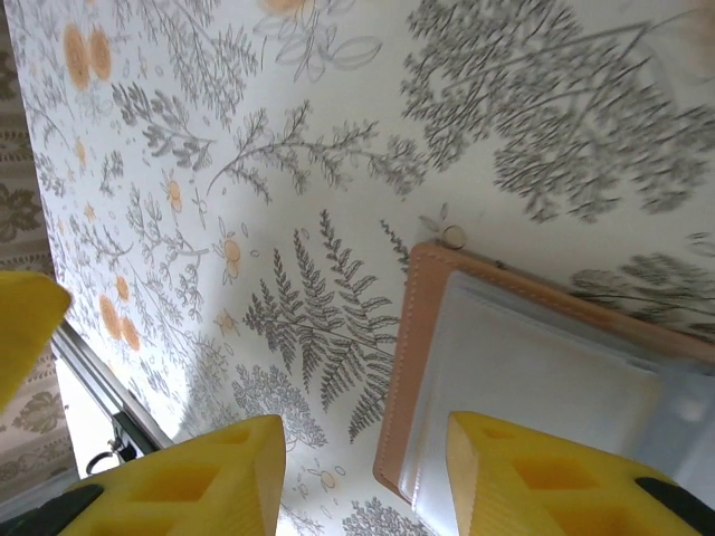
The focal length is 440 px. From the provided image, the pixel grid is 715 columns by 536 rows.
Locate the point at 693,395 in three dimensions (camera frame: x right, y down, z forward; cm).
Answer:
(7.4, 2.8, 9.6)

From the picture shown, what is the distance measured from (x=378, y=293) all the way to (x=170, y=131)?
0.153 meters

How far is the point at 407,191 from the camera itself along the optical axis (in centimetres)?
14.1

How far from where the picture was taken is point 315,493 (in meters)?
0.222

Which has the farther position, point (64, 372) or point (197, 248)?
point (64, 372)

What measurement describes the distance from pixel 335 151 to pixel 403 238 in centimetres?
4.1

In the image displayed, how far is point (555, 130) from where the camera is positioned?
108 millimetres

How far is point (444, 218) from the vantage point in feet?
0.442

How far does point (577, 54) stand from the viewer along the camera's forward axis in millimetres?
101

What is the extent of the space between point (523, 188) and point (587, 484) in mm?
75

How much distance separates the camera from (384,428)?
17.0cm

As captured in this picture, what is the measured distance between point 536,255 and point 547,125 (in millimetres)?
34

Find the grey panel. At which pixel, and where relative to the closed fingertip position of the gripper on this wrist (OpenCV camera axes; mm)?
[537, 370], offset (46, -8, 24)

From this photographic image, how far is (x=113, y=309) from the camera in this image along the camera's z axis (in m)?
0.362

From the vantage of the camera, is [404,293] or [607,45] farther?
[404,293]

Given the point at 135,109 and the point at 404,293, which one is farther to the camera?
the point at 135,109

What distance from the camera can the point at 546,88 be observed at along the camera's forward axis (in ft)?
0.350

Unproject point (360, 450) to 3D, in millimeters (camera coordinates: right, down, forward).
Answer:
(0, 80, 190)
